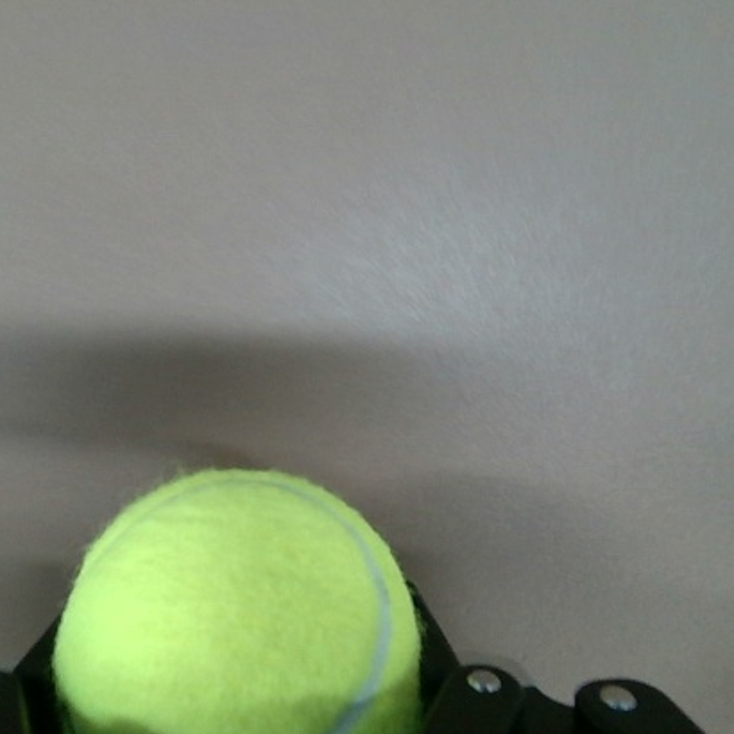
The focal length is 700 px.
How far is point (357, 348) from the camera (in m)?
0.19
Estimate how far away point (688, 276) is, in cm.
18.9
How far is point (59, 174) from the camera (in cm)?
19.5
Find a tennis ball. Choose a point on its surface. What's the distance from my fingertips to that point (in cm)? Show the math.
Where the fingertips would meet: at (250, 613), depth ≈ 16.4 cm
Tennis ball: at (238, 645), depth ≈ 10.7 cm
Ahead = object depth - fingertip depth = 10.7 - 16.4 = -5.7 cm
Right of the fingertips ≈ 0.2 cm
Down from the fingertips ≈ -1.6 cm
Straight-line distance = √(ahead² + right² + down²) = √((-5.7)² + 0.2² + (-1.6)²) = 5.9 cm
